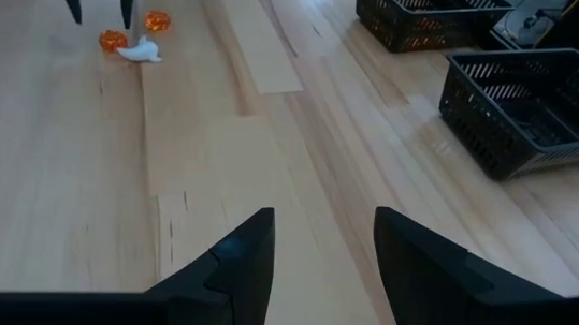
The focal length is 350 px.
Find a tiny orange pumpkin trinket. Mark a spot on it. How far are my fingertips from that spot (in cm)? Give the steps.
Where the fingertips would meet: pixel (325, 221), depth ≈ 10.9 cm
Tiny orange pumpkin trinket: pixel (111, 40), depth ≈ 30.5 cm
Ahead = object depth - fingertip depth = 30.5 - 10.9 = 19.6 cm
Right of the fingertips ≈ -16.8 cm
Down from the fingertips ≈ -12.5 cm
Total distance = √(ahead² + right² + down²) = √(19.6² + (-16.8)² + (-12.5)²) = 28.7 cm
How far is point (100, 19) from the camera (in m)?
0.336
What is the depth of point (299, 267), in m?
0.203
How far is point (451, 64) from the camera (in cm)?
28.5
